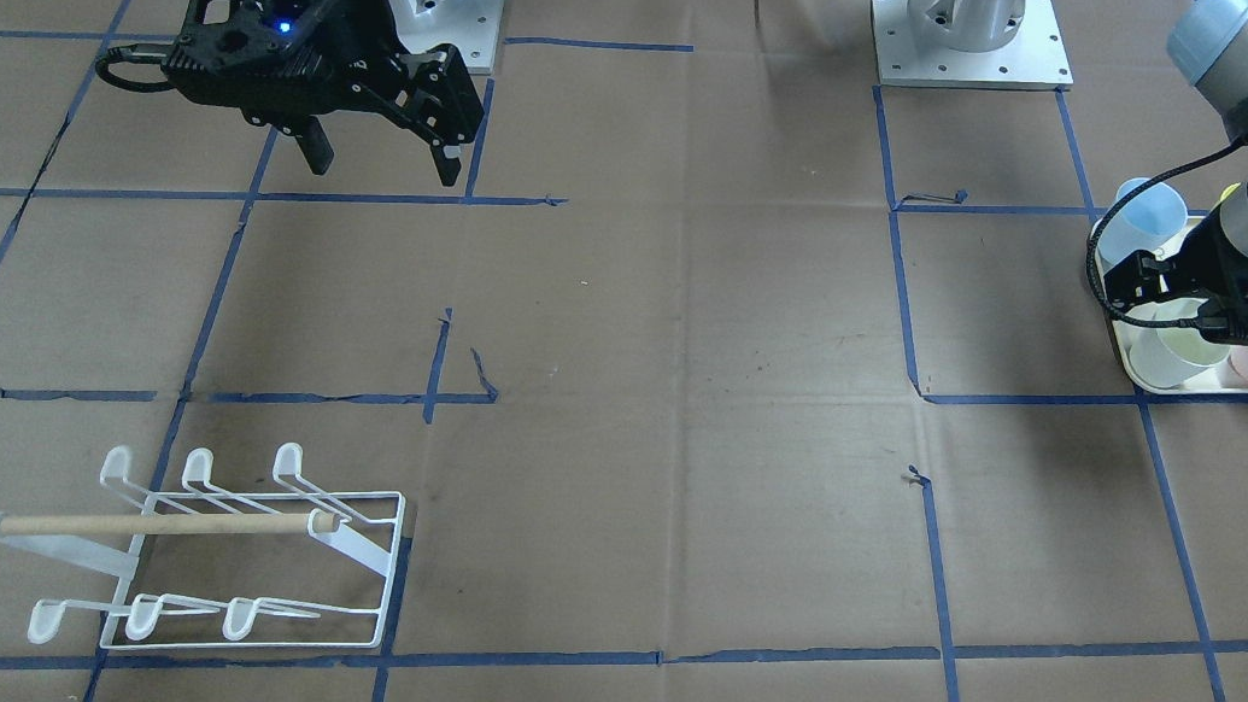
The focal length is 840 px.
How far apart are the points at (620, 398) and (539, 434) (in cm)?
8.6
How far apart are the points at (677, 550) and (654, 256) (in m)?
0.321
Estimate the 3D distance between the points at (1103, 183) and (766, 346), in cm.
46.4
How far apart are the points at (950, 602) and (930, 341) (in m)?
0.264
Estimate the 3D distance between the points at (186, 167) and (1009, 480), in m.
0.969
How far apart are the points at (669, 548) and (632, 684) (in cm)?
11.7
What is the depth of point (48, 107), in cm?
99.4
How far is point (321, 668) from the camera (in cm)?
71.6
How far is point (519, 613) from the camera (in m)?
0.746
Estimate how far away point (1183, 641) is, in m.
0.764
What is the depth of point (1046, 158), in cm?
103.5
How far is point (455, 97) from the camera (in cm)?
54.2
